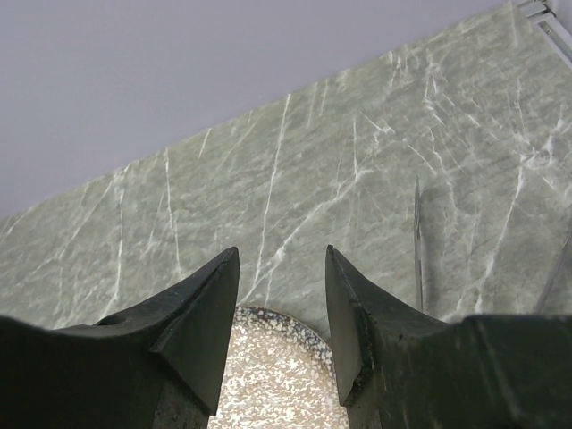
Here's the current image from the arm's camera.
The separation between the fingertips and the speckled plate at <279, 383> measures 25 cm.
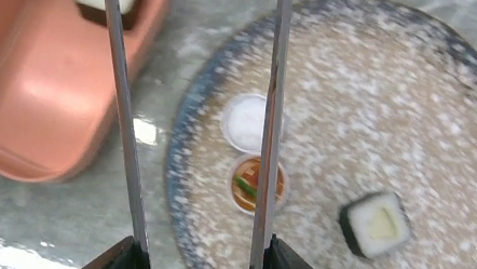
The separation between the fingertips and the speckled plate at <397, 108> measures 24 cm.
